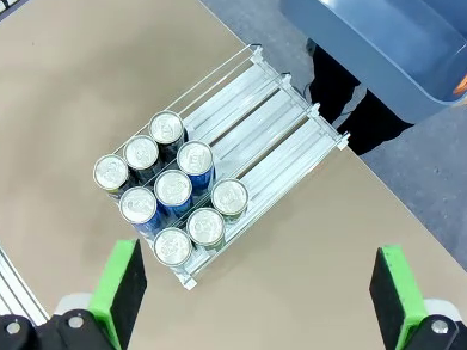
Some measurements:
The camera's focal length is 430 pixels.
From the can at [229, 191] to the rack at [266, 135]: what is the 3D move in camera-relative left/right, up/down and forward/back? right 5.8 cm, up 7.6 cm, forward 17.5 cm
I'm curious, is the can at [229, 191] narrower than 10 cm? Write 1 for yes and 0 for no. 1
